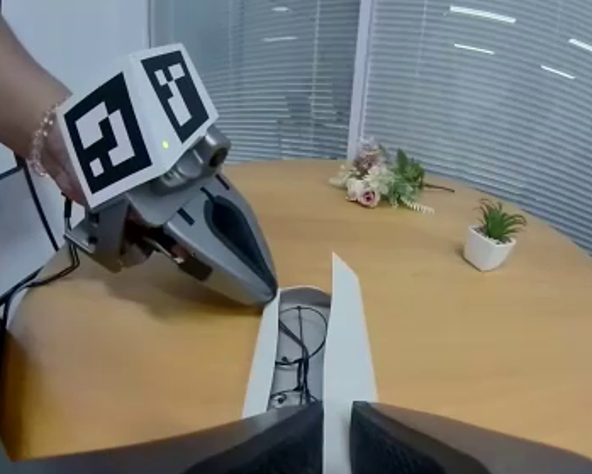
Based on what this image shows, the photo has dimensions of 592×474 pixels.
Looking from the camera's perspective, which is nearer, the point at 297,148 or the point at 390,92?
the point at 390,92

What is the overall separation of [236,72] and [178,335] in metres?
1.119

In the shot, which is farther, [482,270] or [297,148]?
[297,148]

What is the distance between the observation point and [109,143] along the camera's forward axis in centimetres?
12.3

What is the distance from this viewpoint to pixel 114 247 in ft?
0.540

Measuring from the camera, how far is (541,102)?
51.1 centimetres

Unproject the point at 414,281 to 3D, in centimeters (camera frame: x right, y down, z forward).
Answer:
(13.6, 4.9, 27.0)

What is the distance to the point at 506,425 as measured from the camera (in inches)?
4.54

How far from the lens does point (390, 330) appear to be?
8.15 inches

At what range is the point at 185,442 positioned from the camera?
0.197 ft

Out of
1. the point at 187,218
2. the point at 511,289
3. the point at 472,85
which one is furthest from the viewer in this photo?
the point at 472,85

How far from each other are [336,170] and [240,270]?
564 mm

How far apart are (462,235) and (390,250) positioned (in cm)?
16.0

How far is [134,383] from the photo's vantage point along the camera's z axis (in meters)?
0.162

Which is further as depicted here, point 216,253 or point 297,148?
point 297,148

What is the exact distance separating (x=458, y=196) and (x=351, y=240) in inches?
16.26

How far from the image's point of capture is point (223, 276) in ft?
0.619

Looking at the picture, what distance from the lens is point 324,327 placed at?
0.678 feet

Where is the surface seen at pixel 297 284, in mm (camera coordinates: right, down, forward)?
(1, 50, 267)

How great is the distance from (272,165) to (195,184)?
56.7cm

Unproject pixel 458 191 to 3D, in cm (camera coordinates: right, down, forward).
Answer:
(43.5, -13.6, 61.1)

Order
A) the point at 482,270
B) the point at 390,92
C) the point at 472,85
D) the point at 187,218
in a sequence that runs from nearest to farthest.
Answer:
the point at 187,218, the point at 482,270, the point at 472,85, the point at 390,92

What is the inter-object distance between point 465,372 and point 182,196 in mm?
255
